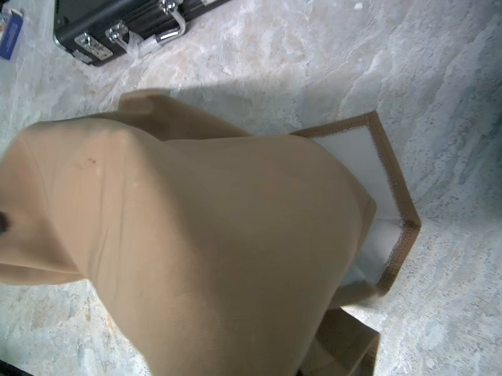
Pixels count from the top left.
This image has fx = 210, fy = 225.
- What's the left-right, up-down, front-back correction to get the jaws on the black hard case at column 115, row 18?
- To touch the black hard case at column 115, row 18, the robot must shift its gripper 19 cm to the left, 15 cm up and 29 cm forward.
